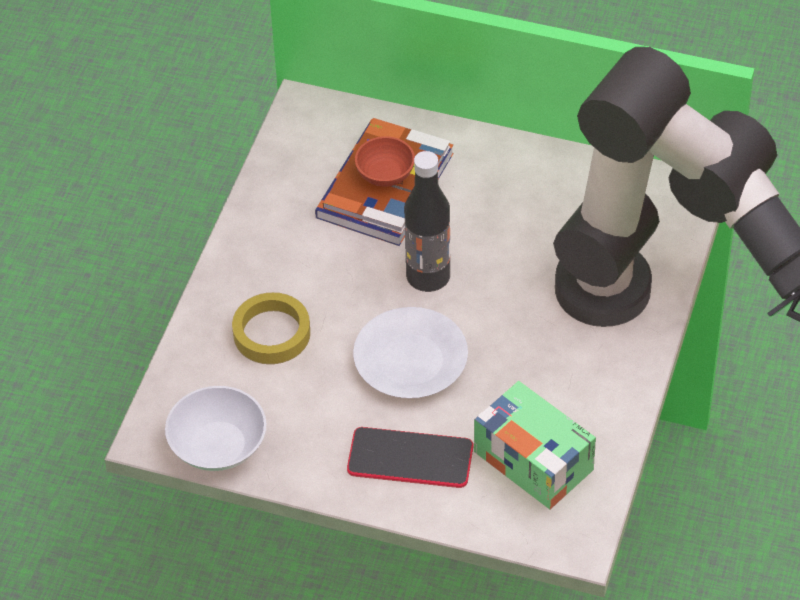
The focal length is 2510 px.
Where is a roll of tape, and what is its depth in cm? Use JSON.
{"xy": [277, 350], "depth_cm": 327.3}
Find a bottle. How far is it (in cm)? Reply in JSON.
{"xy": [427, 228], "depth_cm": 325.7}
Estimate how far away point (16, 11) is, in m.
4.559
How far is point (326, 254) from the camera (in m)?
3.404
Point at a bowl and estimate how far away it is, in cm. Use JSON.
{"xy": [384, 161], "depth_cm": 346.0}
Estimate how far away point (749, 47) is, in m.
4.463
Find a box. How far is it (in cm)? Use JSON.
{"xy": [534, 444], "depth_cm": 311.1}
